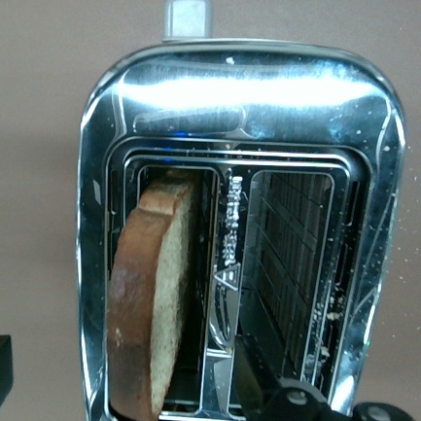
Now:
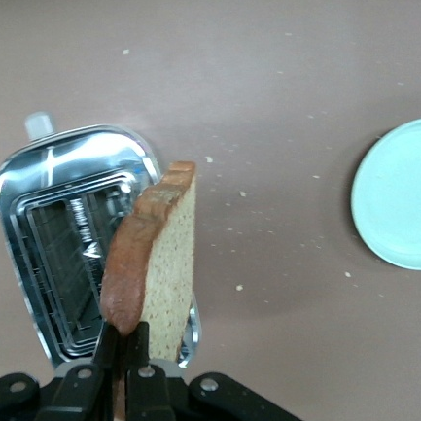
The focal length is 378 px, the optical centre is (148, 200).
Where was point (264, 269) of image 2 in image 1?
hidden
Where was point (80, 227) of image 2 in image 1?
[226, 229]
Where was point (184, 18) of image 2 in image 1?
out of view
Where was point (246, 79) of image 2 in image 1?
out of view
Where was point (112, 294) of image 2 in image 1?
moved
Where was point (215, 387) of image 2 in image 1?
on the gripper
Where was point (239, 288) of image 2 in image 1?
hidden
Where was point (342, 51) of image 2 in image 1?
out of view
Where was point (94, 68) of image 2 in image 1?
out of view
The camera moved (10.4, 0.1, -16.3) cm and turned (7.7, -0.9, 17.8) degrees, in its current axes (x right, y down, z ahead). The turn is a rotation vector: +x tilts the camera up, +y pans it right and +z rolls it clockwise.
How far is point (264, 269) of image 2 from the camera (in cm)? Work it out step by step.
Same point in image 1: hidden, so can't triangulate
Depth by eye ≈ 52.5 cm
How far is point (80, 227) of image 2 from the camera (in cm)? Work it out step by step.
Same point in image 1: (226, 229)
Lens distortion: small
Corrected for the turn = (226, 229) rotated by (-7.7, 0.9, -17.8) degrees = (247, 253)
Parallax in x = 247 − 80 = 167 px
Pixels from centre = 247 − 148 = 99 px
Depth = (focal length × move right − pixels from centre × move ahead) / parallax = (378 × 10.4 − 99 × (-16.3)) / 167 = (3931.2 − (-1613.7)) / 167 = 5544.9 / 167 = 33.2 cm
